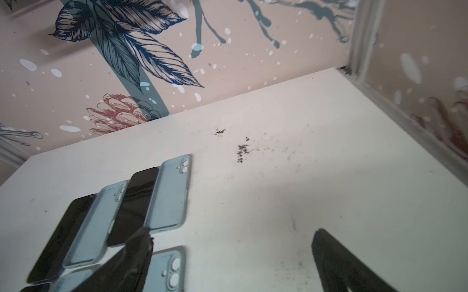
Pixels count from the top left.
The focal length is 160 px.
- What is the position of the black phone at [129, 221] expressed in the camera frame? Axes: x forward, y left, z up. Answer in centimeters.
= [31.3, 19.8, -14.0]
